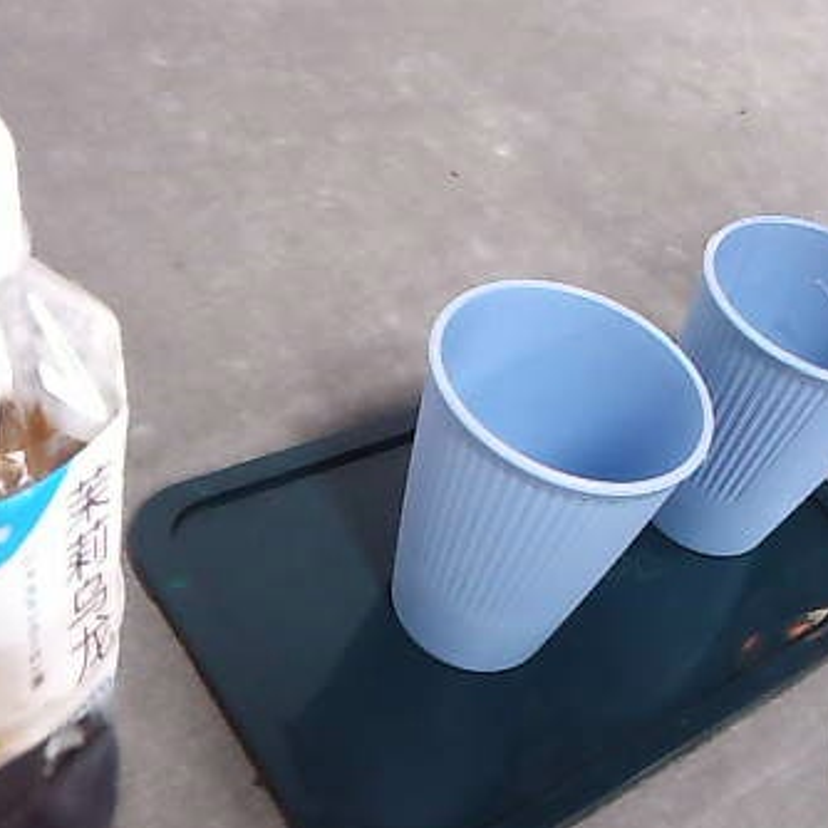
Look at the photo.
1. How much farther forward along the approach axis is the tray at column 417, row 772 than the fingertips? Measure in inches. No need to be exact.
7 in
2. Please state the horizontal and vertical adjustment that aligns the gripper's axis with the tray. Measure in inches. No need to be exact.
left by 1 in / down by 5 in
